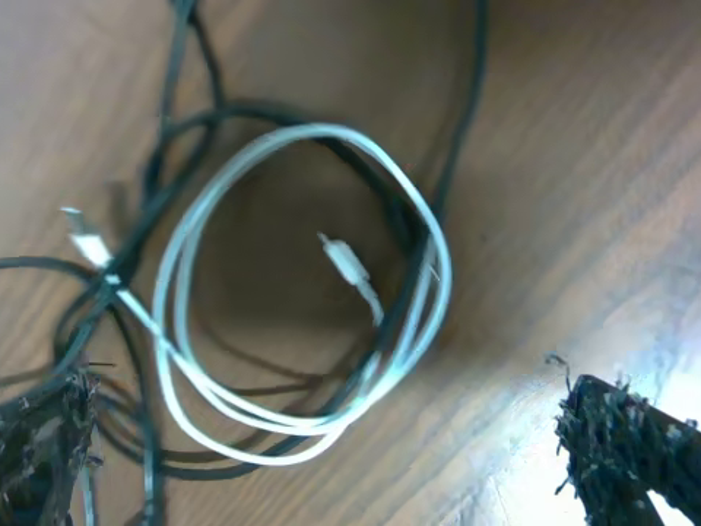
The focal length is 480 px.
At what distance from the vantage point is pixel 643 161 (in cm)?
16.1

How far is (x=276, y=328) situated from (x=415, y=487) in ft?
0.275

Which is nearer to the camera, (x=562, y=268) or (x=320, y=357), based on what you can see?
(x=562, y=268)

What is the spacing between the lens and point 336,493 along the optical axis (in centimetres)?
19.2

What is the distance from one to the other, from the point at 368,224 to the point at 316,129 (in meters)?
0.047

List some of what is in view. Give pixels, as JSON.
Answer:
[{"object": "white cable", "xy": [292, 135]}]

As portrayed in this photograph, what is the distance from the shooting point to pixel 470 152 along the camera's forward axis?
0.592 feet

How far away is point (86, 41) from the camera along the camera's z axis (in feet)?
0.844

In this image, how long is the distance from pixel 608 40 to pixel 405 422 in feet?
0.505

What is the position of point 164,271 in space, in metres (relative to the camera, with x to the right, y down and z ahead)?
(-0.092, 0.004, 0.229)

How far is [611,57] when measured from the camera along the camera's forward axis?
0.166 m

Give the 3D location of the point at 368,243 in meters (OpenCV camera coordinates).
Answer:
(0.007, -0.008, 0.193)

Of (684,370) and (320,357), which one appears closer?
(684,370)

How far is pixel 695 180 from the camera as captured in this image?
156mm

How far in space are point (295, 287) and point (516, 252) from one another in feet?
0.292

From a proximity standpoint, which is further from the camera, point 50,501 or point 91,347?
point 91,347

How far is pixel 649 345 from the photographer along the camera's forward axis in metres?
0.158

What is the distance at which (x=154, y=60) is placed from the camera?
0.239 metres
